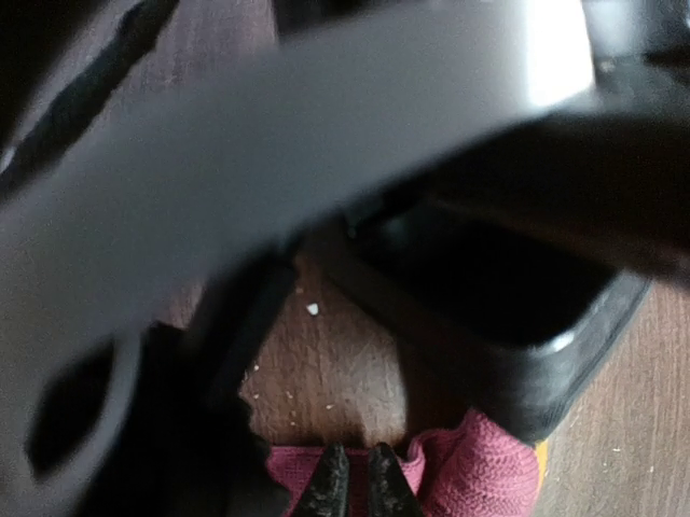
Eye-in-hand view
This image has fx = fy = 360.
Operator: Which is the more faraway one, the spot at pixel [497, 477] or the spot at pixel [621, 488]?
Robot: The spot at pixel [621, 488].
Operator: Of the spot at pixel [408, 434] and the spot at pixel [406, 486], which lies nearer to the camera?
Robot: The spot at pixel [406, 486].
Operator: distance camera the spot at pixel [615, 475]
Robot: 10.8 cm.
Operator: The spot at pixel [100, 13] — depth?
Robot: 10.4 cm.
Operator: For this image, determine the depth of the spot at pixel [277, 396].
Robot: 10.0 cm.
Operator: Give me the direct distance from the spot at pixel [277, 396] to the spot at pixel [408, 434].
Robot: 4.1 cm.
